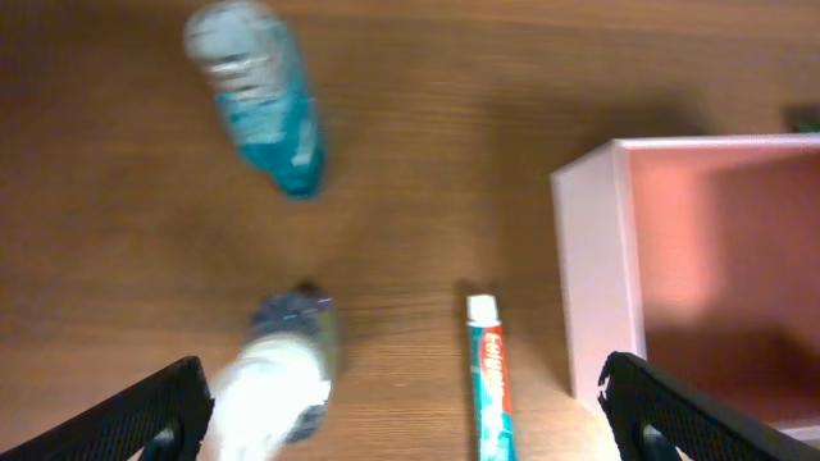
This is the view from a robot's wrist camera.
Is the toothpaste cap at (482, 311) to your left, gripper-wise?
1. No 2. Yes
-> 1
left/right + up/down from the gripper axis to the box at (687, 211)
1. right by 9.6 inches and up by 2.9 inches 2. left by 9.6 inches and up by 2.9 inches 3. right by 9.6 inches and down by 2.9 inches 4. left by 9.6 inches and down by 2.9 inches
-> 3
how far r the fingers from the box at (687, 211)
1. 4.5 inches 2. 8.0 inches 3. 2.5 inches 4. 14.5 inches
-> 4
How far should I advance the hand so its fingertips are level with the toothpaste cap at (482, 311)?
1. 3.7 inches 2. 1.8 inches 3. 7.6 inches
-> 3
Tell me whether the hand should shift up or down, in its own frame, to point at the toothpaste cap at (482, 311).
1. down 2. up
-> 1
